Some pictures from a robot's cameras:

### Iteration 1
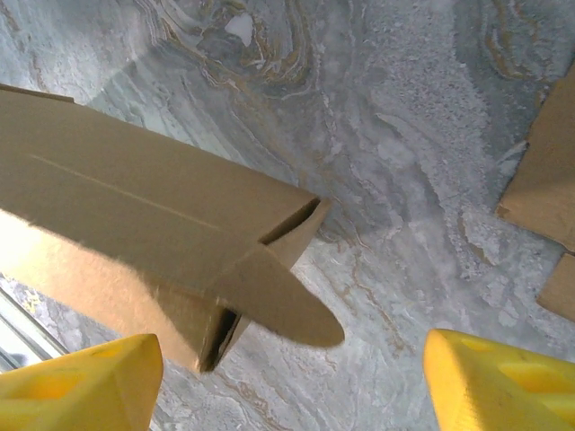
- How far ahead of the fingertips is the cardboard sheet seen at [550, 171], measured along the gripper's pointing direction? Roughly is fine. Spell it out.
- Twelve centimetres.
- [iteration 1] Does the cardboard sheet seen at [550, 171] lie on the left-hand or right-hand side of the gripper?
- Right.

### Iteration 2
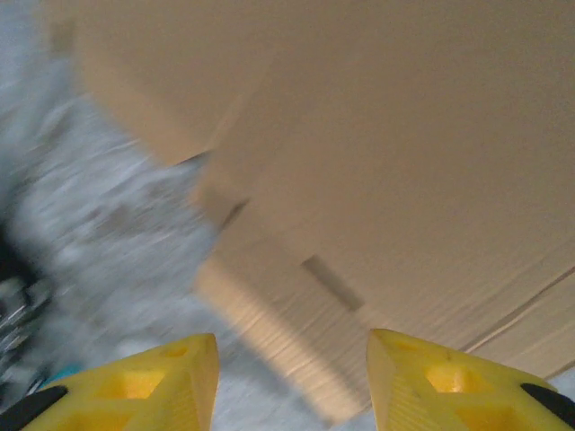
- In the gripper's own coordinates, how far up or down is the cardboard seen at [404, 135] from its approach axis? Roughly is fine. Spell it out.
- Up by three centimetres.

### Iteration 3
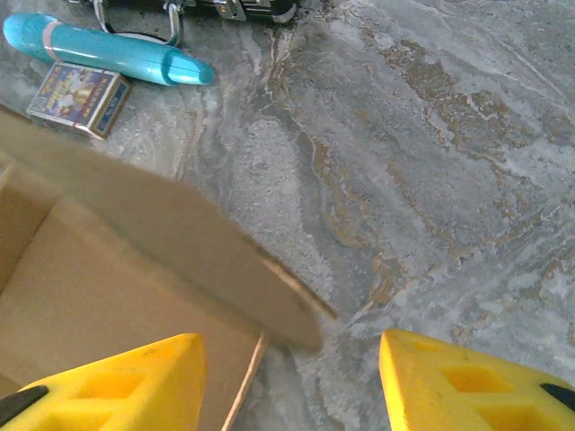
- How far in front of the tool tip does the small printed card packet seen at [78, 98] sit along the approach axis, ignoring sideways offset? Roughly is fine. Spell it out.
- Twenty-six centimetres.

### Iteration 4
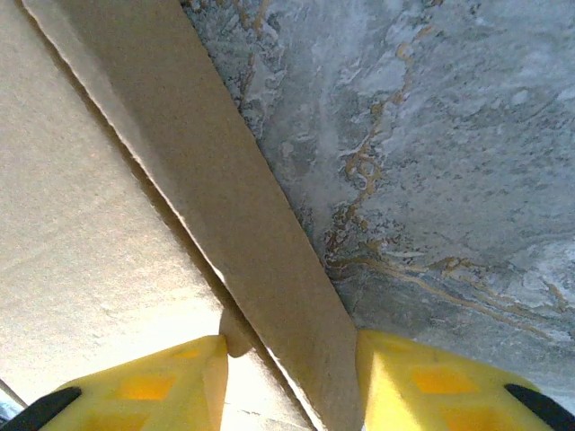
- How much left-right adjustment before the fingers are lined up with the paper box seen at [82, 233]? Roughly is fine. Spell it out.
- Left by six centimetres.
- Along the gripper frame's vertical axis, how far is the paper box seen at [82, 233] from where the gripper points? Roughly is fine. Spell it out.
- Up by three centimetres.

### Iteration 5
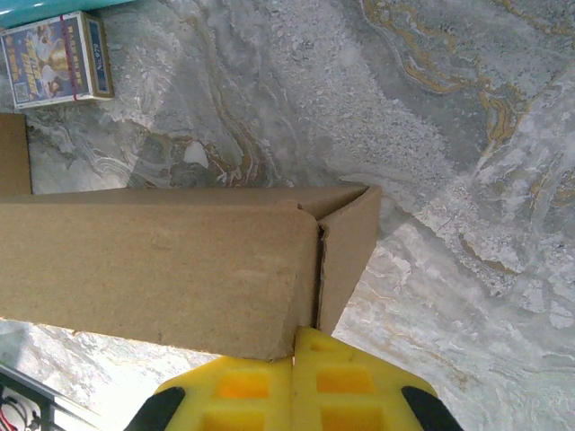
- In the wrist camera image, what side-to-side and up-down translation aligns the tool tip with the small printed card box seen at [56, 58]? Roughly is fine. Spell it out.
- Left by eighteen centimetres / up by seven centimetres.

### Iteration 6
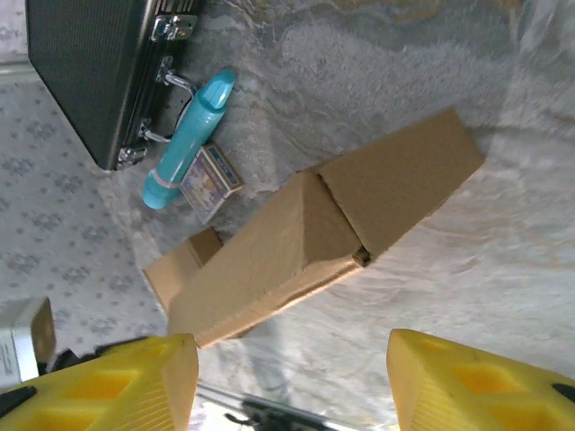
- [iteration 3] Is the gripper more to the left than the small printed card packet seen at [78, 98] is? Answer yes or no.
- No.
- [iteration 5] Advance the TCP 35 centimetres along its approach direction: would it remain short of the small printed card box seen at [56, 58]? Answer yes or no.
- No.
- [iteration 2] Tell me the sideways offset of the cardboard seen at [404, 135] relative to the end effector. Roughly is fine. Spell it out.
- Right by six centimetres.
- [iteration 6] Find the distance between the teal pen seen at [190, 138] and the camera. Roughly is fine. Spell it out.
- Thirty-seven centimetres.
